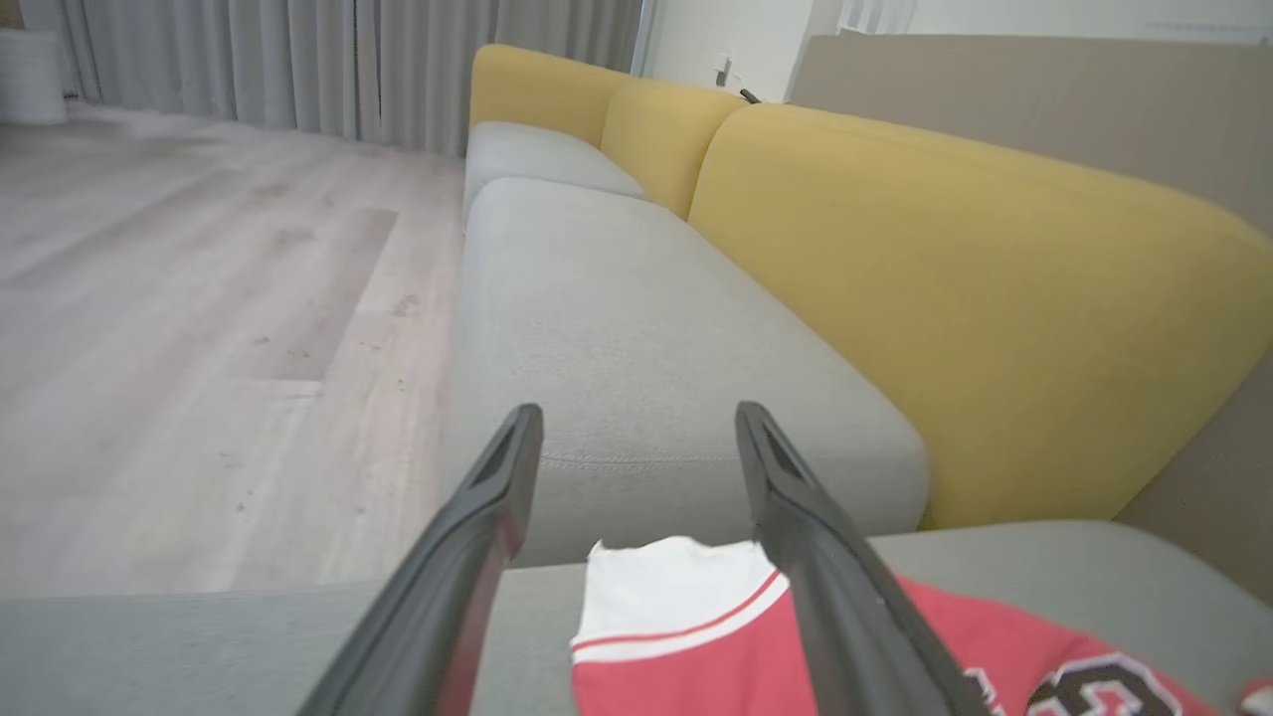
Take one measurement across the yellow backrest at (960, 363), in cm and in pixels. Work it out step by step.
Actual span ≈ 50.4 cm
Edge pixels: (929, 503), (1010, 150)
Span in the image = √((1010 − 929)² + (503 − 150)²) = 362 px
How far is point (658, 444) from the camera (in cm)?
46.2
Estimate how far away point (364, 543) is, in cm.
67.4
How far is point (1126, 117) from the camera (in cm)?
69.9
